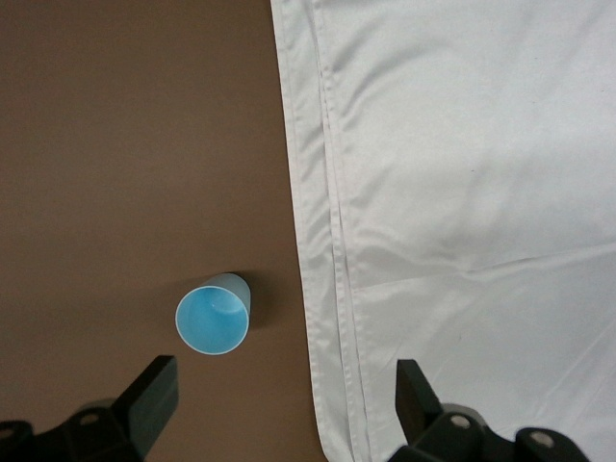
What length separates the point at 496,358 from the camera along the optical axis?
0.486 meters

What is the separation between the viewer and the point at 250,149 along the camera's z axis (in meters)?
0.435

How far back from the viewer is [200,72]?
41.8 cm

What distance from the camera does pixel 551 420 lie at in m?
0.504

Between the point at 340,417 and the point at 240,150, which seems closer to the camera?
the point at 240,150

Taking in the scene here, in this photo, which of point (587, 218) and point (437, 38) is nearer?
point (437, 38)

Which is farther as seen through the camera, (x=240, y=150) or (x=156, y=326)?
(x=156, y=326)

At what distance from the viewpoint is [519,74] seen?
16.59 inches

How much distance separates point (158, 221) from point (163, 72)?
0.561 ft

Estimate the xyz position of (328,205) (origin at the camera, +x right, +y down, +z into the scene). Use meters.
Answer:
(0.021, -0.035, 0.446)

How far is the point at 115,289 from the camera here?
463 millimetres

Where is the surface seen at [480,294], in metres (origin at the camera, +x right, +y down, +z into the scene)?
(0.214, 0.074, 0.469)

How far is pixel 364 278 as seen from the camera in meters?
0.462

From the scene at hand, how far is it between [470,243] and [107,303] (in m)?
0.458

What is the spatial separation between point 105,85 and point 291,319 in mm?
350

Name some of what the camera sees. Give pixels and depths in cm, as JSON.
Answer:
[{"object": "cup", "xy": [213, 320], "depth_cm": 45.3}]

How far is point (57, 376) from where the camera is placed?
0.483 meters

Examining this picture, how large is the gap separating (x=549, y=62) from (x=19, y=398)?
0.775m
